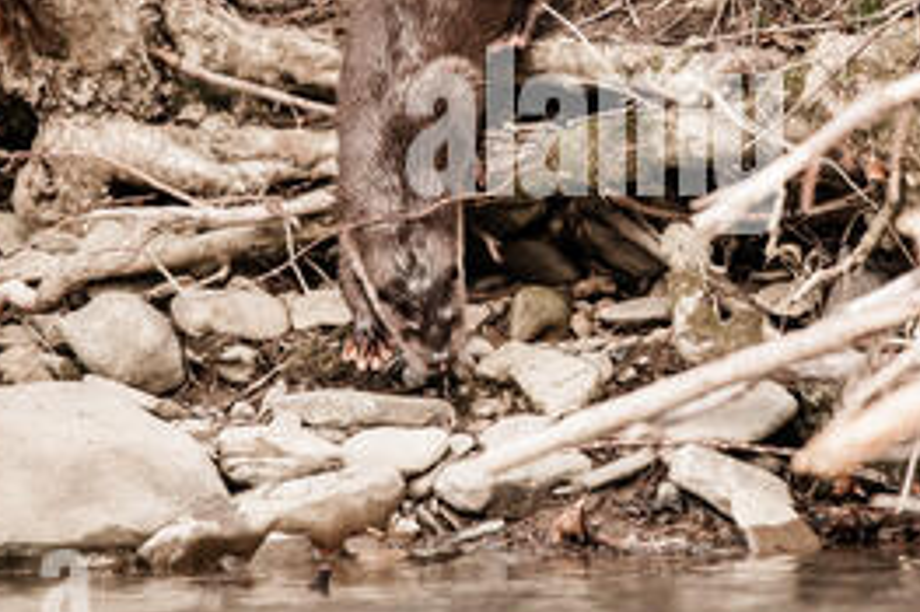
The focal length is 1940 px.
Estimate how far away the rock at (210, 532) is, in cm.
380.5
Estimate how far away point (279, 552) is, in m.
3.830
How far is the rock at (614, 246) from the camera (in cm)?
482.4
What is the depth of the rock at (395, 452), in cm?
418.6
